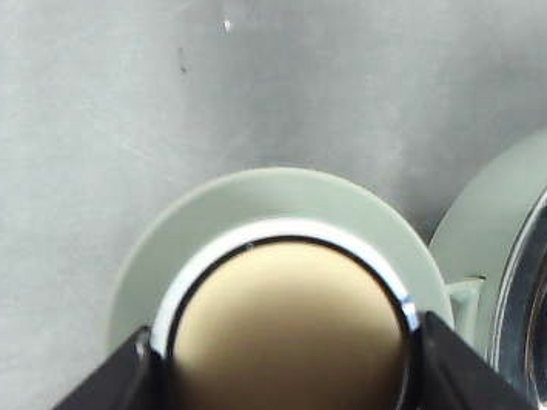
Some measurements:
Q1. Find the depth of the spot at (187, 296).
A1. 11.1 cm

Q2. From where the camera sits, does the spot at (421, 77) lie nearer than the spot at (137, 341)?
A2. no

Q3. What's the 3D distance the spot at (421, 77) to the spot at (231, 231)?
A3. 31.3 cm

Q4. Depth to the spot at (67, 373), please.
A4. 38.2 cm

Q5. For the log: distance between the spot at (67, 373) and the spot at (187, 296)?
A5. 29.7 cm

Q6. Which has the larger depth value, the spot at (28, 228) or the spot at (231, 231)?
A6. the spot at (28, 228)

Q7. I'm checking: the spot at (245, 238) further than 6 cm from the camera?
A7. yes

